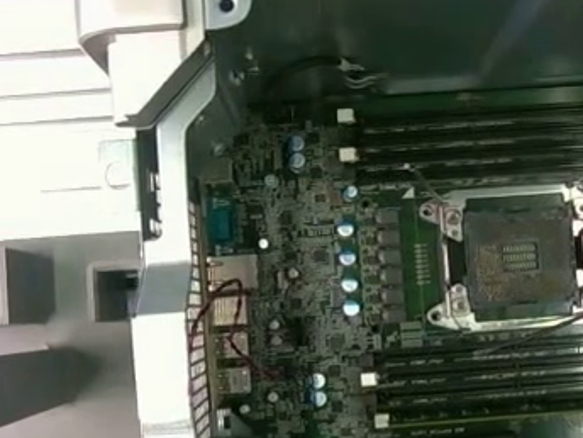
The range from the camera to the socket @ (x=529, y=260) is 14 in.
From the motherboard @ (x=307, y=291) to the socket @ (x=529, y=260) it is 5 in.
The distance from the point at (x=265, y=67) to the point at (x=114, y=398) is 8 in.
